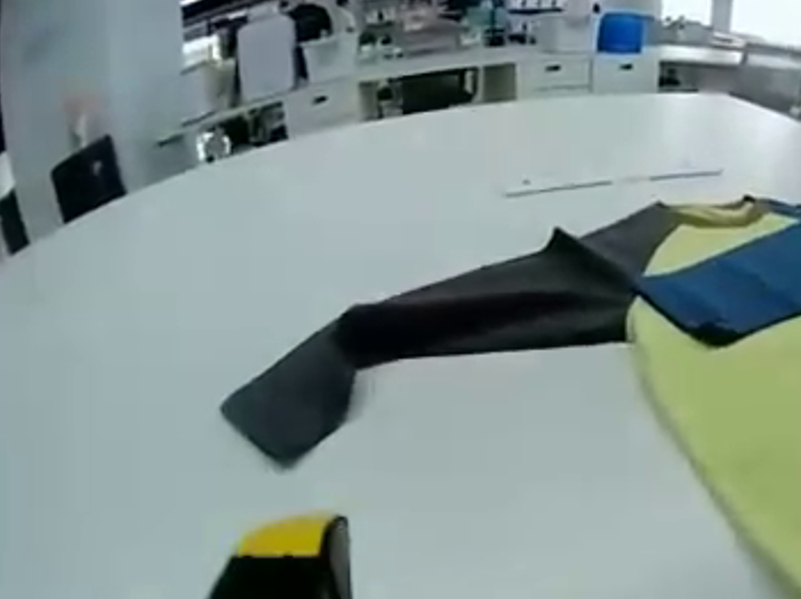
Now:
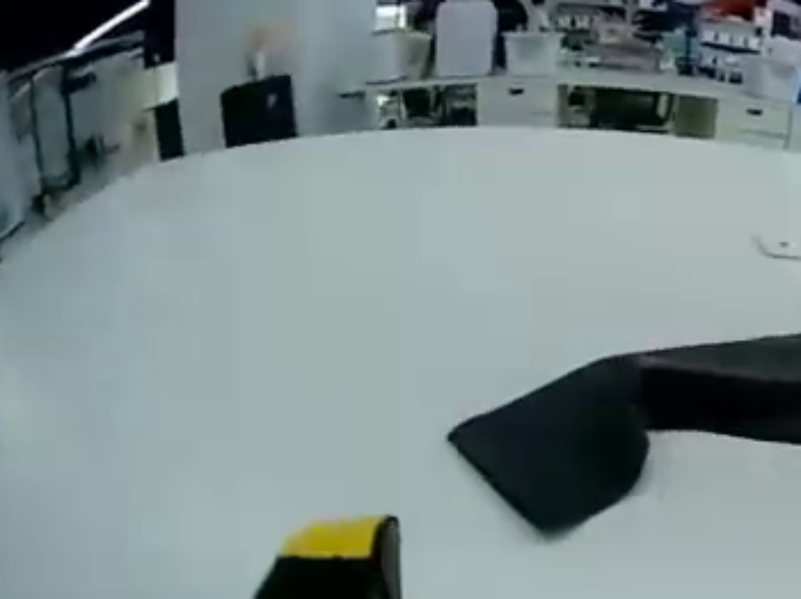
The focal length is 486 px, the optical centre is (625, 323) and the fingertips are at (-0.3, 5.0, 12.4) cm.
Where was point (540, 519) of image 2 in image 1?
[280, 455]
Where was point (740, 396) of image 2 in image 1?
[439, 322]
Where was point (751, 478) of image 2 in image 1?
[451, 388]
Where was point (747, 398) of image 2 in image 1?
[447, 322]
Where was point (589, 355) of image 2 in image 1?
[334, 314]
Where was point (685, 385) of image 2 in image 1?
[386, 323]
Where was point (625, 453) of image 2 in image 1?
[337, 390]
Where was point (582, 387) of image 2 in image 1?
[309, 344]
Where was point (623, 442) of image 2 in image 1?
[335, 381]
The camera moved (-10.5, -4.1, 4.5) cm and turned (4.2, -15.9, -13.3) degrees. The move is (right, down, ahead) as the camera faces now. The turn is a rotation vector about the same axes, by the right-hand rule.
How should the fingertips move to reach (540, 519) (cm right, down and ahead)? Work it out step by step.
Same point in image 1: (280, 455)
Lens distortion: too large to triangulate
Estimated depth ≈ 21.7 cm
Right of the camera ≈ -4.1 cm
Down from the camera ≈ 9.4 cm
Offset = (right, down, depth) − fingertips = (-4.1, 9.4, 21.7) − (-0.3, 5.0, 12.4) = (-3.8, 4.4, 9.3) cm
Would closing now pinch that exact spot? no
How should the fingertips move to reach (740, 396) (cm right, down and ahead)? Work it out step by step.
Same point in image 1: (439, 322)
Lens distortion: too large to triangulate
Estimated depth ≈ 28.5 cm
Right of the camera ≈ 6.9 cm
Down from the camera ≈ 4.4 cm
Offset = (right, down, depth) − fingertips = (6.9, 4.4, 28.5) − (-0.3, 5.0, 12.4) = (7.2, -0.6, 16.1) cm
Would closing now pinch that exact spot? no
